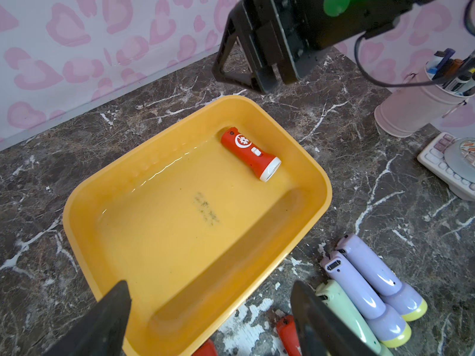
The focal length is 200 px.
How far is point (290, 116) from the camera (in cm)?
45.2
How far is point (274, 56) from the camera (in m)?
0.158
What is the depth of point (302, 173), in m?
0.348
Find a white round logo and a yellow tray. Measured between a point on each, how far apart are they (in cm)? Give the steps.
White round logo: at (242, 142), depth ~ 37.1 cm
Yellow tray: at (175, 223), depth ~ 33.7 cm
Offset across the image ~ 17.8 cm
Depth offset = 37.1 - 33.7 = 3.4 cm
Distance = sqrt(offset across the image**2 + depth offset**2) = sqrt(17.8**2 + 3.4**2) = 18.1 cm
